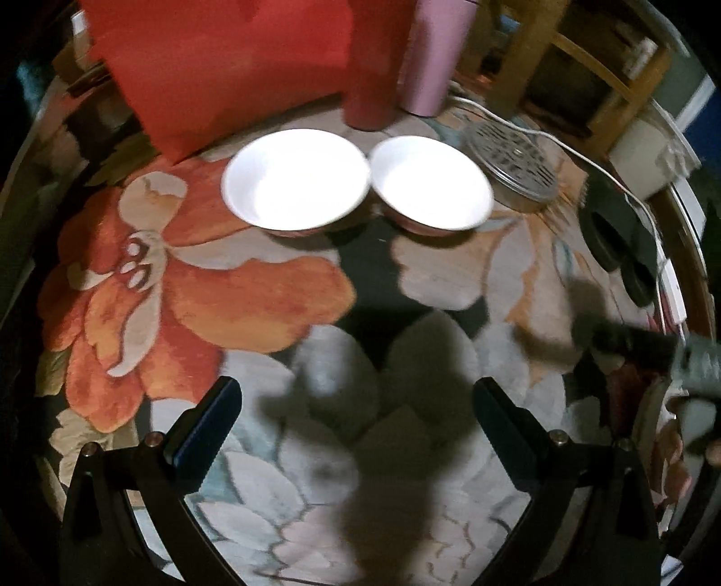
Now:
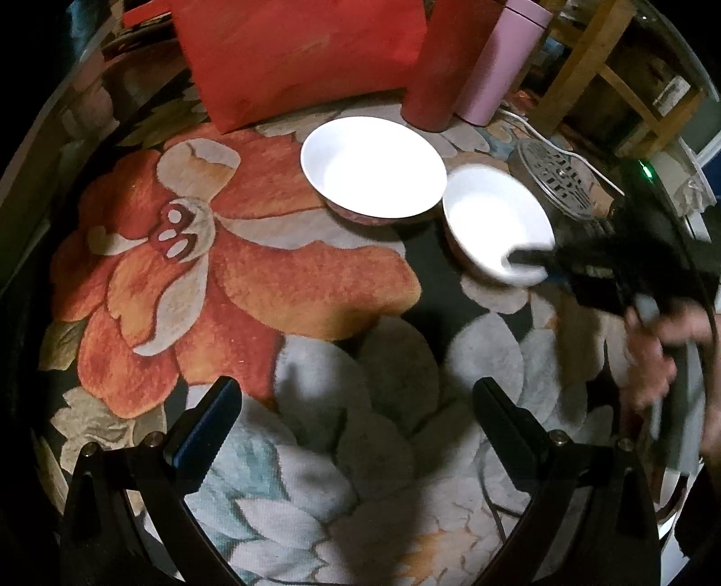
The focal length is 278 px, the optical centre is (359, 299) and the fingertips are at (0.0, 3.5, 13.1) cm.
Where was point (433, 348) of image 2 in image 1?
[369, 352]
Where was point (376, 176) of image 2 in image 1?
[305, 187]
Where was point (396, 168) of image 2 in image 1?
[323, 176]
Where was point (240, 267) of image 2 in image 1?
[186, 291]
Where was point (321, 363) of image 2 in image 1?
[259, 374]
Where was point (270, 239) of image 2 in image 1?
[211, 261]
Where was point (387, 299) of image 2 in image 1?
[319, 308]
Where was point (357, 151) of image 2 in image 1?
[284, 165]
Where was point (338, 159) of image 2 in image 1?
[266, 178]
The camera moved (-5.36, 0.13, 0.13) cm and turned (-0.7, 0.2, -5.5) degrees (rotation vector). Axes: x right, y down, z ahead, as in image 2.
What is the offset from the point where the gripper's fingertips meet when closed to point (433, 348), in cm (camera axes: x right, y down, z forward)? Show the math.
Match in image 1: (369, 352)
Lens distortion: small
With the camera's turn undone = (369, 352) rotated by (0.7, -0.2, 5.5) degrees = (363, 349)
Disparity in x = 363 - 433 = -70 px
Pixels from centre = 363 - 359 = 4 px
Depth = (focal length * move right - pixels from centre * move ahead) / disparity = (278 * (-5.36) - 4 * 0.13) / (-70) = (-1490.08 - 0.52) / (-70) = -1490.6 / (-70) = 21.3 cm
Right of the camera ≈ 5.9 cm
Down from the camera ≈ 3.8 cm
From the fingertips = (right, down, depth) - fingertips = (5.9, 3.8, 21.3) - (0.0, 3.5, 13.1) = (5.9, 0.3, 8.2) cm
Between the fingers? no
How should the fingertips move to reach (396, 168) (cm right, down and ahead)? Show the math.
Match in image 1: (323, 176)
Lens distortion: too large to triangulate
Estimated depth ≈ 22.5 cm
Right of the camera ≈ 3.3 cm
Down from the camera ≈ -11.6 cm
From the fingertips = (right, down, depth) - fingertips = (3.3, -11.6, 22.5) - (0.0, 3.5, 13.1) = (3.3, -15.1, 9.4) cm
Between the fingers? no
